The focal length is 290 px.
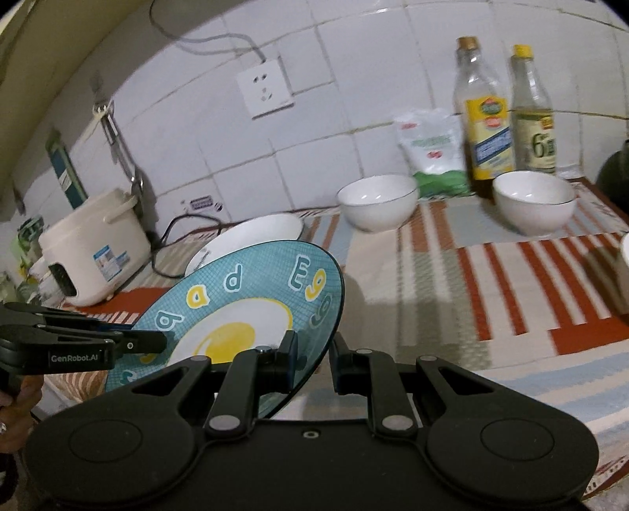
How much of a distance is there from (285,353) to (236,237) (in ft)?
1.442

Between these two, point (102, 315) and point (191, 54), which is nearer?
point (191, 54)

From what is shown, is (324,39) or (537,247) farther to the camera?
(324,39)

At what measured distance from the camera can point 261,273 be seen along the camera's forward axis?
0.232 metres

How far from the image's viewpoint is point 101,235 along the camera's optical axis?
50.5 centimetres

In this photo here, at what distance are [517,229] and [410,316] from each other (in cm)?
20.8

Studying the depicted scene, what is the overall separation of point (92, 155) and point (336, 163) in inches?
26.60

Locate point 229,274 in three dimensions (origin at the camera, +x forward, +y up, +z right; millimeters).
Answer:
(245, -2, -69)

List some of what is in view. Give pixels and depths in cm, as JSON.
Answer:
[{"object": "white bag", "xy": [433, 146], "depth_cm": 41.3}, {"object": "striped cloth", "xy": [511, 275], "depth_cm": 25.5}, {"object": "white rice cooker", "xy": [94, 248], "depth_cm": 49.1}]

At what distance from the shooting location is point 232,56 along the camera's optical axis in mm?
412

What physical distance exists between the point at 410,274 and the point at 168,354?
0.848ft

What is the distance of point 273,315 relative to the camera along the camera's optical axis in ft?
0.666

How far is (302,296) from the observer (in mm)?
198

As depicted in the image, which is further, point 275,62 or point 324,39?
point 275,62

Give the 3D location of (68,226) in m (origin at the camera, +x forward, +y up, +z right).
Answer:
(0.440, 0.094, -0.491)

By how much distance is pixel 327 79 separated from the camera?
414 mm

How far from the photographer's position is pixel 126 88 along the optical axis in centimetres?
47.4

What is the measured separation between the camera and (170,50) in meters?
0.412
